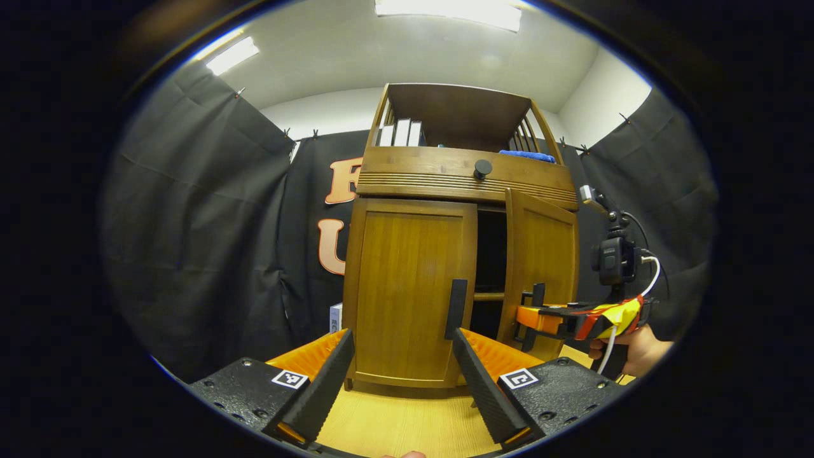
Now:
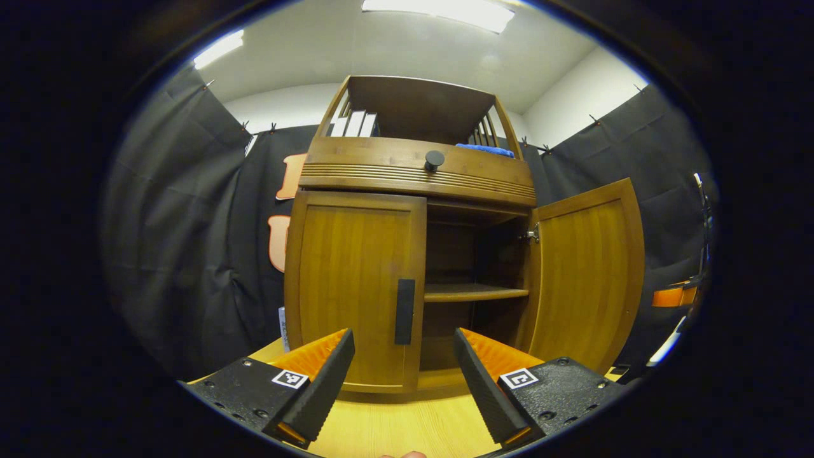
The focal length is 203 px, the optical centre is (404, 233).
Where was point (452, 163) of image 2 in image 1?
[498, 170]
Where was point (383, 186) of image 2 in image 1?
[436, 193]
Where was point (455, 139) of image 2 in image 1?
[497, 143]
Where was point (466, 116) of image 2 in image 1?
[505, 120]
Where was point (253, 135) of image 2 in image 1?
[296, 141]
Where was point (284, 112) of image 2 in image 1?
[322, 118]
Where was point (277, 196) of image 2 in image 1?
[326, 200]
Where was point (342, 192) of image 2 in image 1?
[399, 199]
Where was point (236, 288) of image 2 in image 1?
[284, 287]
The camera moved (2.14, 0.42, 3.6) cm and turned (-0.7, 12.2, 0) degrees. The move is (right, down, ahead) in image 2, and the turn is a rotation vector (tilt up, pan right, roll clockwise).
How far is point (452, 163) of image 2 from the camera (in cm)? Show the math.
Match in image 1: (498, 170)
Lens distortion: too large to triangulate
Depth ≈ 43.1 cm
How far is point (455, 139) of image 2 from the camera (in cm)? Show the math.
Match in image 1: (497, 143)
Lens distortion: too large to triangulate
Depth ≈ 90.4 cm
